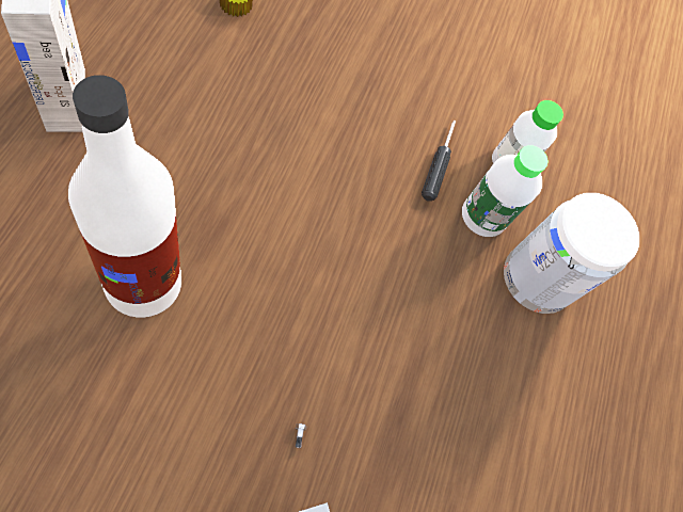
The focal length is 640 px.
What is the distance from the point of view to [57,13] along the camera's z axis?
578mm

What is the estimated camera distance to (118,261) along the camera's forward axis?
506 mm

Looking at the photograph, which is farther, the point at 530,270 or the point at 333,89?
the point at 333,89

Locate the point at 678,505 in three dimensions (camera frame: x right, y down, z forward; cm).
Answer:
(34.1, 25.3, 66.2)

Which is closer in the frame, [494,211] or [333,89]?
[494,211]

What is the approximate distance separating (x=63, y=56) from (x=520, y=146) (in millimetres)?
488

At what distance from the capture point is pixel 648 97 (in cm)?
88.7

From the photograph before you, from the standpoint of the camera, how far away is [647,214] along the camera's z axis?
80.5 centimetres

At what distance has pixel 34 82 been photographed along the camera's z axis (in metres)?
0.619

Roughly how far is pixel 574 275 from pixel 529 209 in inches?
6.57

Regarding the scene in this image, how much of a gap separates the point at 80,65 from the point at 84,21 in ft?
0.308

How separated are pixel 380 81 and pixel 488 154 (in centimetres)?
16.2

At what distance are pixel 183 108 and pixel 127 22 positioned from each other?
13.8 centimetres

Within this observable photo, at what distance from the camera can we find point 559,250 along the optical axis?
2.033 feet

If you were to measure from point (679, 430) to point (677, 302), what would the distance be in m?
0.150

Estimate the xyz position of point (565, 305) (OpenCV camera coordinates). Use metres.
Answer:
(0.239, 0.053, 0.695)

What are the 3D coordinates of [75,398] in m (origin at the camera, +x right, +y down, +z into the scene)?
(-0.246, 0.132, 0.590)

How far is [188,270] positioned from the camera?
66.1cm

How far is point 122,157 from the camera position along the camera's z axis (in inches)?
16.38

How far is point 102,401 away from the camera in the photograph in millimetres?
594
